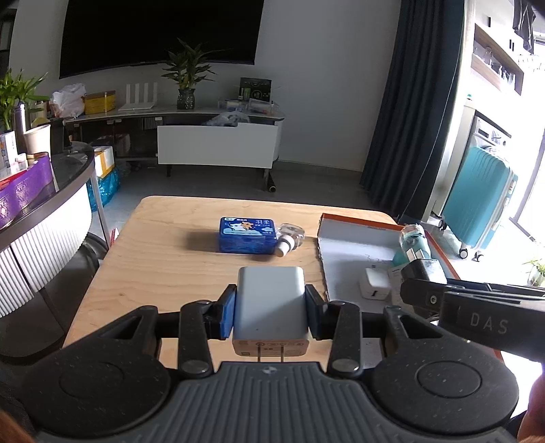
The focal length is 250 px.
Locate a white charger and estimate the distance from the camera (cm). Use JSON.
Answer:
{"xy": [271, 300], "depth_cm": 13.2}

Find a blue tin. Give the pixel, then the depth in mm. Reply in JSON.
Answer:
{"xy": [247, 235], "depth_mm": 384}

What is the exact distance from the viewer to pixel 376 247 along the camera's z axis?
452 mm

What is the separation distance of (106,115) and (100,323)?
1373 mm

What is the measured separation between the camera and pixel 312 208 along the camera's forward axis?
1.825 ft

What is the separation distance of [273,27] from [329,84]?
1.703 feet

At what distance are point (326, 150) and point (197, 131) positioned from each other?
0.94 m

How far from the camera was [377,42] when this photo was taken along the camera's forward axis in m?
1.22

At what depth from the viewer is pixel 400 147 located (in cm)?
127.0

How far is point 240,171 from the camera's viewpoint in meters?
1.64

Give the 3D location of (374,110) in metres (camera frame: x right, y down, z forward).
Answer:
(0.702, -0.846, 1.508)

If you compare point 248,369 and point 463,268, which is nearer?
point 248,369

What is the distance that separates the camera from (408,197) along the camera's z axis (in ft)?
4.01

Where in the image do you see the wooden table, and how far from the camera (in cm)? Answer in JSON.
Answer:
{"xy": [164, 269], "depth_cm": 34.1}

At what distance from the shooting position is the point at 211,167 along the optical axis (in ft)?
5.41

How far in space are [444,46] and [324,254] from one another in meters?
1.35

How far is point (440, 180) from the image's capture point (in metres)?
1.25

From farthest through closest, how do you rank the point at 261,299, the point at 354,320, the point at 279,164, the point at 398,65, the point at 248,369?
the point at 279,164
the point at 398,65
the point at 261,299
the point at 354,320
the point at 248,369

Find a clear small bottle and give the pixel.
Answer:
(290, 237)

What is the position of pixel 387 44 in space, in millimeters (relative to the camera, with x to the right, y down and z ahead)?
(770, -1265, 1219)

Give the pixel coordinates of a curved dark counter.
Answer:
[41,191]

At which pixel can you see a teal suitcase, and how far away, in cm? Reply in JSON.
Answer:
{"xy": [477, 201], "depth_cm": 108.1}

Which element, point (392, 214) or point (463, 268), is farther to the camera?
point (392, 214)
